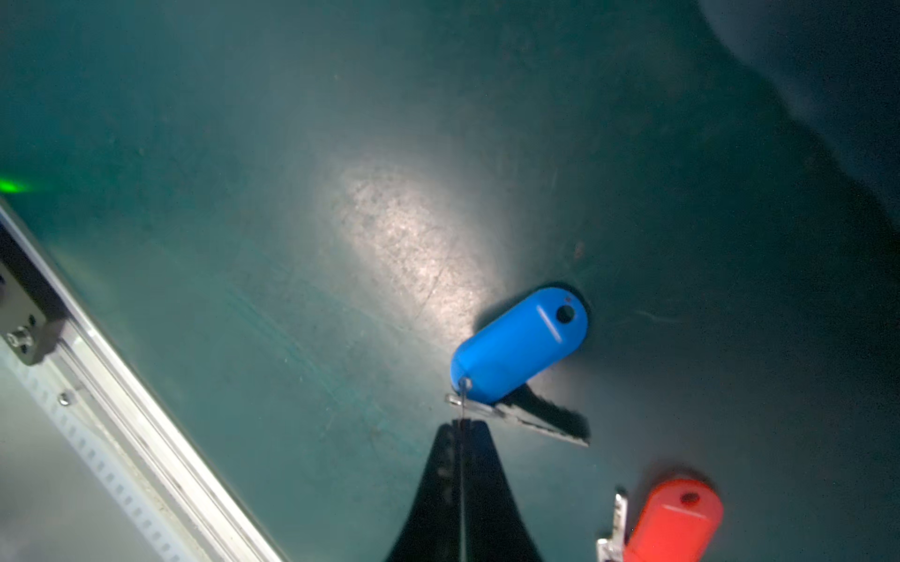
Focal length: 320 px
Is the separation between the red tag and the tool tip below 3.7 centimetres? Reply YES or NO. NO
